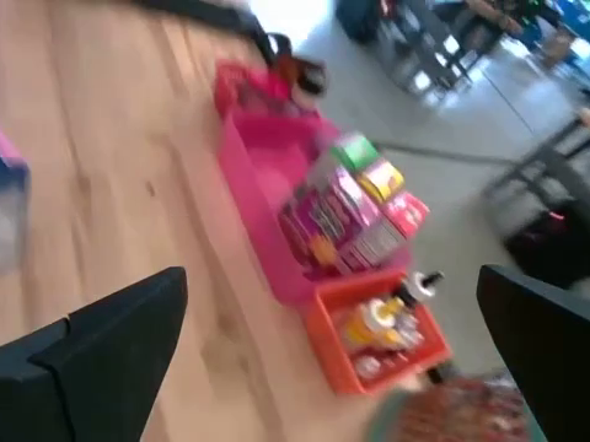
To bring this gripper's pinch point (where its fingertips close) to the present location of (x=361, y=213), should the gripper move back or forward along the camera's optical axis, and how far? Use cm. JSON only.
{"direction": "forward", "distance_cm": 30.1}

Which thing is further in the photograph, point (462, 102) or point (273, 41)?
point (462, 102)

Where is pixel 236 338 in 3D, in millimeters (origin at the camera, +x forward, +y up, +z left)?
(401, -117, 58)

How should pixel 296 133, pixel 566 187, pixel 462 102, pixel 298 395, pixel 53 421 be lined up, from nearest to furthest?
pixel 53 421 < pixel 298 395 < pixel 296 133 < pixel 566 187 < pixel 462 102

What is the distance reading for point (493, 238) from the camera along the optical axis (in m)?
2.624

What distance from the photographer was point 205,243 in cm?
45.0

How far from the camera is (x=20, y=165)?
0.264 meters

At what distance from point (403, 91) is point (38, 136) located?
3.293 metres

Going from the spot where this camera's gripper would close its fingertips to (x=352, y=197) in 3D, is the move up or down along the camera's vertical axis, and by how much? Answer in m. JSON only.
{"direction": "up", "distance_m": 0.043}

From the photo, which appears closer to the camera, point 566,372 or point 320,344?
point 566,372

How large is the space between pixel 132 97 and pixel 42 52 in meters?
0.114

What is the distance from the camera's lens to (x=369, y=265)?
472mm

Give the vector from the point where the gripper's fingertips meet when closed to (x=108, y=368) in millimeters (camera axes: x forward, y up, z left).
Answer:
(-37, -9, 46)

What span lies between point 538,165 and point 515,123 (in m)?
1.469

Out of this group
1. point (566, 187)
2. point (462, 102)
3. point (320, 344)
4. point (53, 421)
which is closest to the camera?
point (53, 421)

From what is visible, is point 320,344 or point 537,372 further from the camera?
point 320,344

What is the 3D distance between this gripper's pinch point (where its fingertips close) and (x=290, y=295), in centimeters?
33.3

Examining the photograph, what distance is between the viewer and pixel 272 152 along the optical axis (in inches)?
23.57

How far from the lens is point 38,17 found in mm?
531

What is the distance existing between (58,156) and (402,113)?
293.2cm

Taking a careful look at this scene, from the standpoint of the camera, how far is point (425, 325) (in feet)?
1.578

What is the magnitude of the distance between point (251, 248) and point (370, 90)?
2807mm

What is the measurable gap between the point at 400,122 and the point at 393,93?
0.378 meters

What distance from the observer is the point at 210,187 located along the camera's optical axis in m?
0.504

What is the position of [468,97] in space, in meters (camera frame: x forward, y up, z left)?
(4.022, 1.264, -1.780)

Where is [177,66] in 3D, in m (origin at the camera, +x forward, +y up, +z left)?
(0.616, 0.237, 0.180)

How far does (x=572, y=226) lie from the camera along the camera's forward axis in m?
2.433
